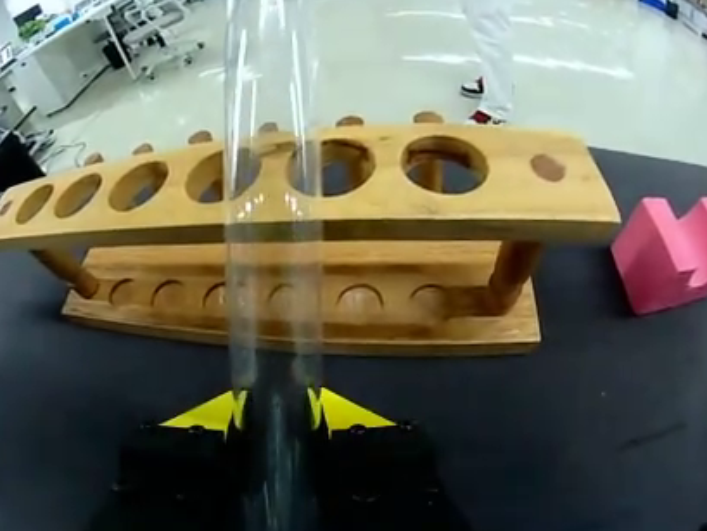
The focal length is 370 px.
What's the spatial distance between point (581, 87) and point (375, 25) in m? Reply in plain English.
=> My estimate is 1.49m.
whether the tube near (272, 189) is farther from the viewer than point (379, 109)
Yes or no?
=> no
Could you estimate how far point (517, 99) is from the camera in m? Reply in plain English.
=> It's about 1.57m away.
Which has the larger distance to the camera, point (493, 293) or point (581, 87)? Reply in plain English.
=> point (581, 87)
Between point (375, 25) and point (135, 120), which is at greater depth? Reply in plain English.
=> Point (375, 25), by depth.
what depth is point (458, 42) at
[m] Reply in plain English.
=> It's 1.98m away.
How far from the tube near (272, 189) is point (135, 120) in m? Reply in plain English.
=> Estimated: 2.43m.
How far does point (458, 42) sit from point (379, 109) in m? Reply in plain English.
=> Approximately 1.01m.
